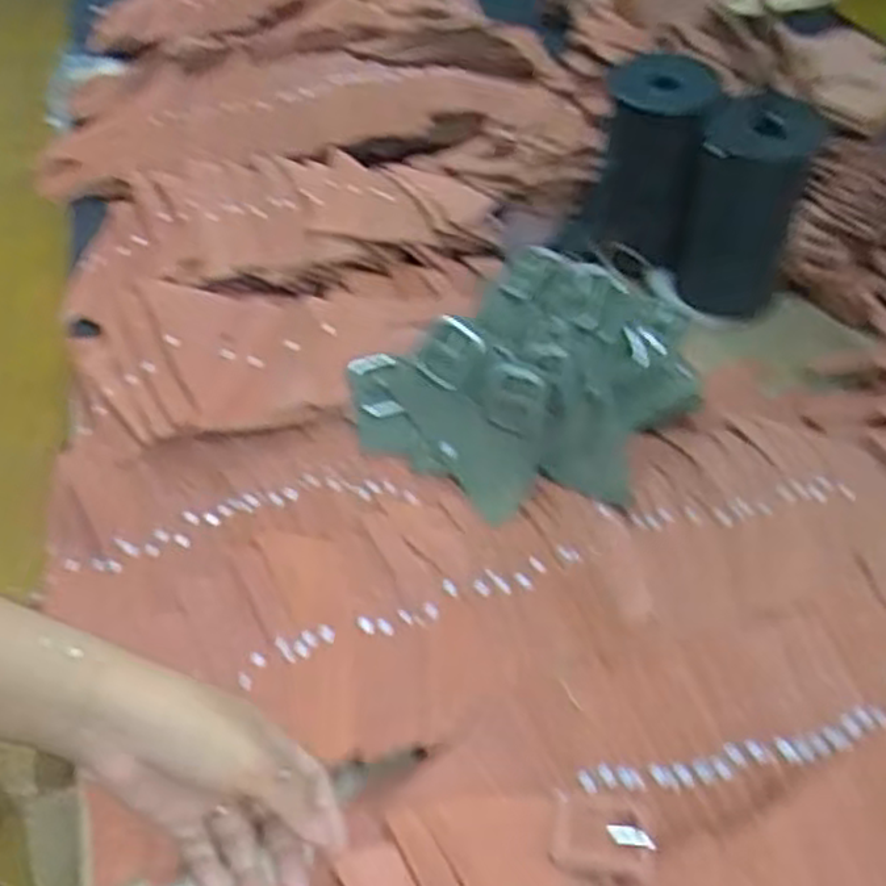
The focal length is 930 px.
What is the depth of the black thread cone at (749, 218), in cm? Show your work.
Opposite edges: (780, 93), (704, 314)
True size ≈ 20.8 cm
Size in the image = sqrt((780 - 704)^2 + (314 - 93)^2) = 234 px
Distance = focal length * true size / size in the image = 930 * 20.8 / 234 = 82.7 cm
